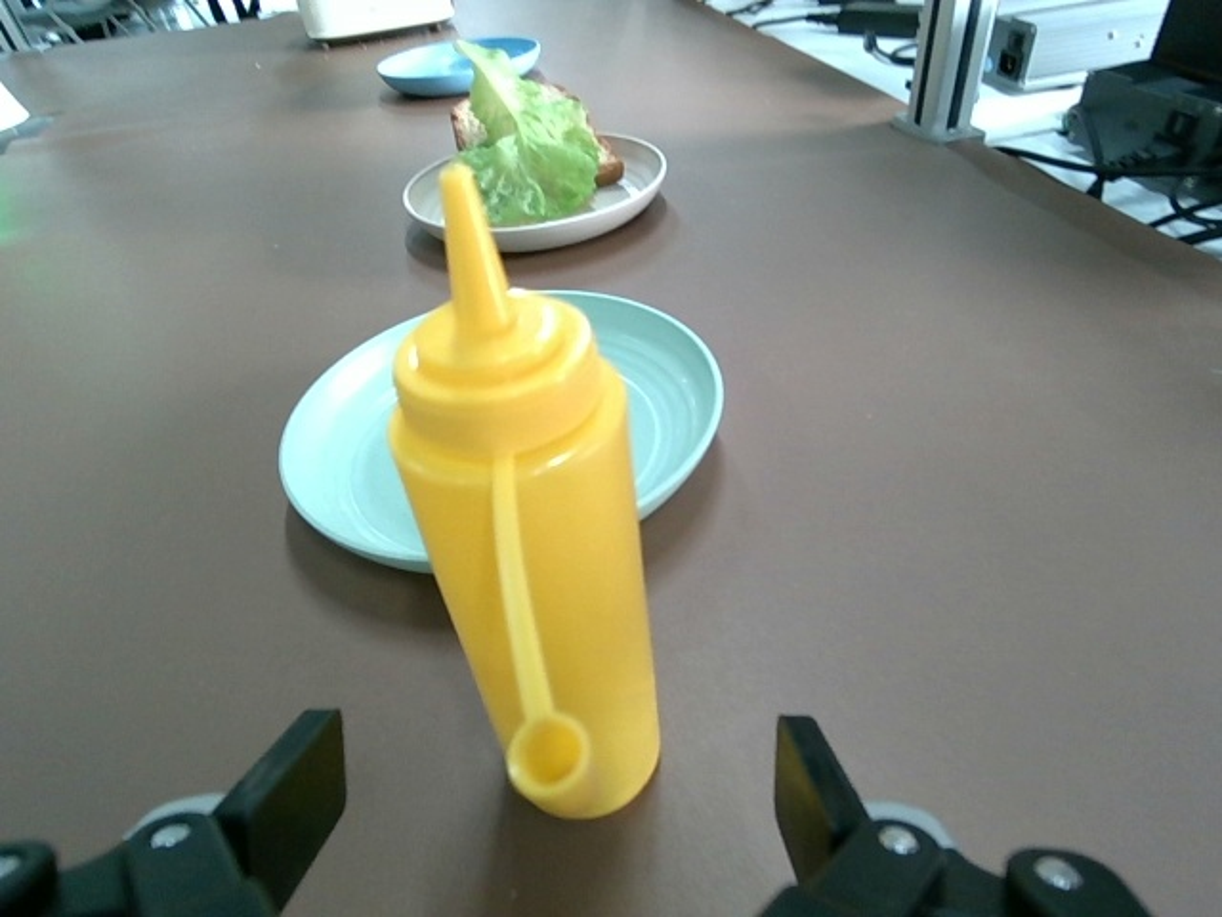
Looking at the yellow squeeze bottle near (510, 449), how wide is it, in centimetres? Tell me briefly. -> Best guess: 4.3 cm.
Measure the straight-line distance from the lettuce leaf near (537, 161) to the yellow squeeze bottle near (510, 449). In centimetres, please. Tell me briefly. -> Around 47.3 cm.
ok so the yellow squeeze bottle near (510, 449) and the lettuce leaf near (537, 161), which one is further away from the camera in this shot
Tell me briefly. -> the lettuce leaf
